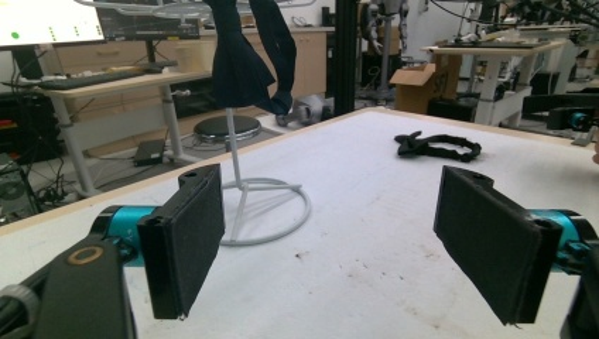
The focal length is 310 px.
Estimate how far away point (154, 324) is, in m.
0.214
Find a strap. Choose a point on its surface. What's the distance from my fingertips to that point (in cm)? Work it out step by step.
Where the fingertips would meet: pixel (325, 189), depth ~ 11.4 cm
Strap: pixel (414, 146), depth ~ 46.9 cm
Ahead = object depth - fingertip depth = 46.9 - 11.4 = 35.5 cm
Right of the fingertips ~ 16.6 cm
Down from the fingertips ~ -4.3 cm
Straight-line distance = sqrt(ahead**2 + right**2 + down**2) = sqrt(35.5**2 + 16.6**2 + (-4.3)**2) = 39.4 cm
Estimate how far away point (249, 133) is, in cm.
139.0
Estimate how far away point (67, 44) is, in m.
1.391
